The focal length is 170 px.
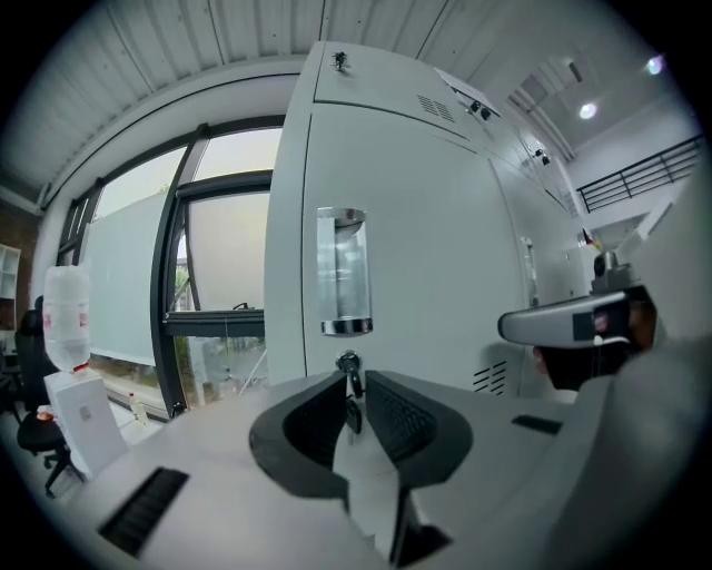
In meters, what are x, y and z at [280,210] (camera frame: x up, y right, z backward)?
(0.065, -0.062, -0.129)

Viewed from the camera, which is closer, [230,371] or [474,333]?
[474,333]

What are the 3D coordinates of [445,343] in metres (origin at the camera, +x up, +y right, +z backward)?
(-0.054, 0.089, -0.147)

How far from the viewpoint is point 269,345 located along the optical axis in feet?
0.39

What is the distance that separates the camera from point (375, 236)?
14.3 centimetres

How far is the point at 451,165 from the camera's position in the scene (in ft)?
0.57

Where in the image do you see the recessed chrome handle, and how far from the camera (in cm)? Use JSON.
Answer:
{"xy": [340, 272], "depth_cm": 13.4}

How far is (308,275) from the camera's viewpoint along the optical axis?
0.13m

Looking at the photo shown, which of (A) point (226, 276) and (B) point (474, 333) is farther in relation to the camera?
(A) point (226, 276)

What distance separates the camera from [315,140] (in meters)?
0.14

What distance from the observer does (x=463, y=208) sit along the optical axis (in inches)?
6.65

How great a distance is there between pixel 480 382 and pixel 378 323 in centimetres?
15.1

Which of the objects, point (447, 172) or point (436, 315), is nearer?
point (436, 315)

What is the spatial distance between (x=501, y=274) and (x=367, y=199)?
18.8 centimetres

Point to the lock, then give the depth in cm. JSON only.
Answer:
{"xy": [347, 362], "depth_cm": 12.3}

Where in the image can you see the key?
(352, 414)

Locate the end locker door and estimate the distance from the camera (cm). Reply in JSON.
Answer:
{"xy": [423, 257], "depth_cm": 15.0}

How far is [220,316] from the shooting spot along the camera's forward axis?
0.74m

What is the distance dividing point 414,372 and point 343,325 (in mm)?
80

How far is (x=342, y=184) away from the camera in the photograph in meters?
0.14

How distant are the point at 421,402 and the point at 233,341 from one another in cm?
121.7
